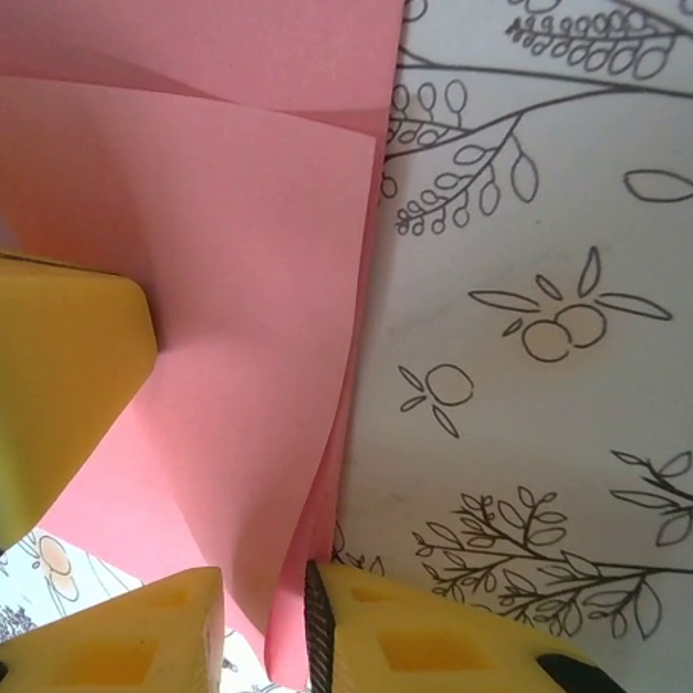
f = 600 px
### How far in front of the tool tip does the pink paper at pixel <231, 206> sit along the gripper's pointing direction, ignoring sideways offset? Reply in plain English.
It's 1.5 cm.

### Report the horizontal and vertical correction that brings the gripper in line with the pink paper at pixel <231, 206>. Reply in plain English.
0.5 cm left and 5.7 cm up, then it's aligned.

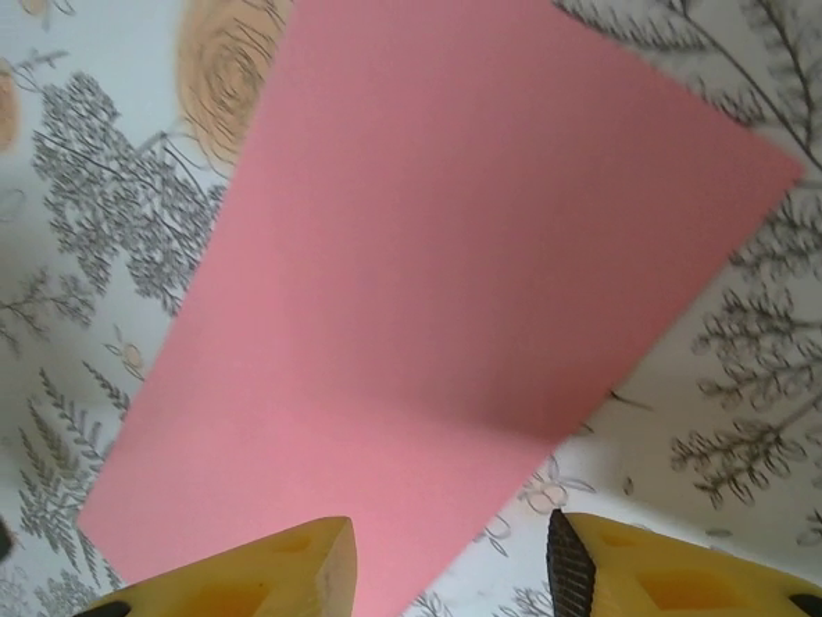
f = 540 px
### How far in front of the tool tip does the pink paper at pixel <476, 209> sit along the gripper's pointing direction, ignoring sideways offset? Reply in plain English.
It's 3.2 cm.

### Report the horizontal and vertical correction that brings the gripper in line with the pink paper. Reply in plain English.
0.4 cm right and 5.0 cm up, then it's aligned.

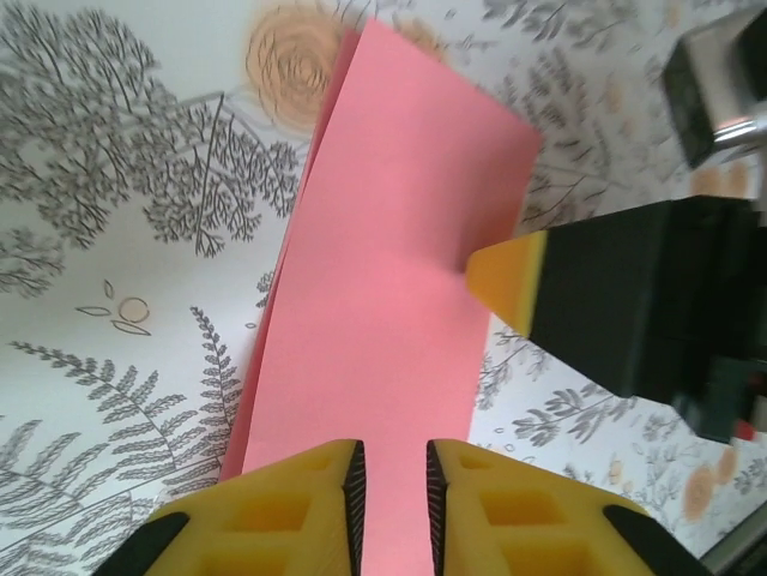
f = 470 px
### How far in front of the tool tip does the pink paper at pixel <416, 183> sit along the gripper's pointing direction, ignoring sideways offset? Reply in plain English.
It's 10.6 cm.

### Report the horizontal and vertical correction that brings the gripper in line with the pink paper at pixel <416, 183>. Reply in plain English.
0.9 cm right and 3.1 cm up, then it's aligned.

